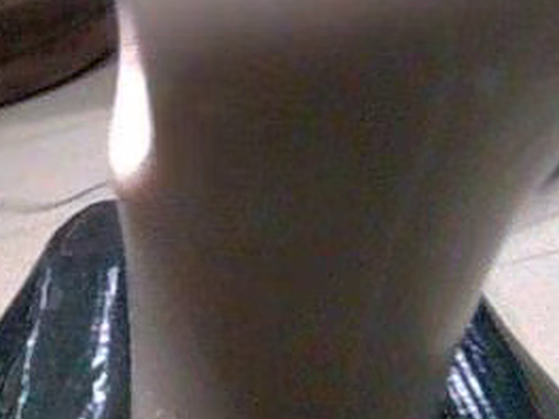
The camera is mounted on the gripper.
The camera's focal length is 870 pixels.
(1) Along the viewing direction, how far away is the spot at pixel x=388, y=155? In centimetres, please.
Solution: 5.5 centimeters
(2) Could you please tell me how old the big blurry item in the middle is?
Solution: Sorry, its age can't be told.
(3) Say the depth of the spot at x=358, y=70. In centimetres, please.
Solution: 5.1 centimeters
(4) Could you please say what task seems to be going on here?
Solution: Apparently picking up or holding something; the exact task is unclear.
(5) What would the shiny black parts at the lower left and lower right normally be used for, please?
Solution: They look like gripper fingers, which are normally used for grasping objects.
